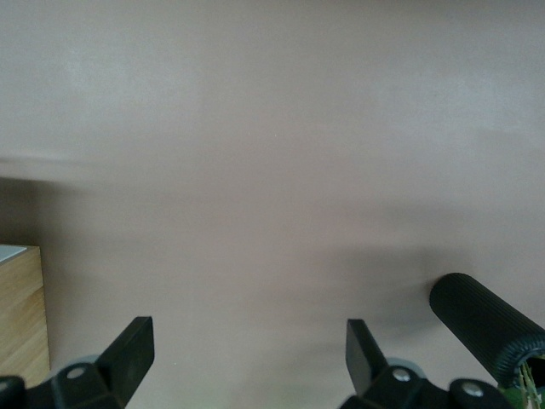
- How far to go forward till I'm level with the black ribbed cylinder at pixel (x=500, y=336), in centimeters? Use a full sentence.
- Looking down the gripper's axis, the fingertips are behind the black ribbed cylinder at pixel (x=500, y=336) by 26.0cm.
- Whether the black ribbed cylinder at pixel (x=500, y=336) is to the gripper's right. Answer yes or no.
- yes
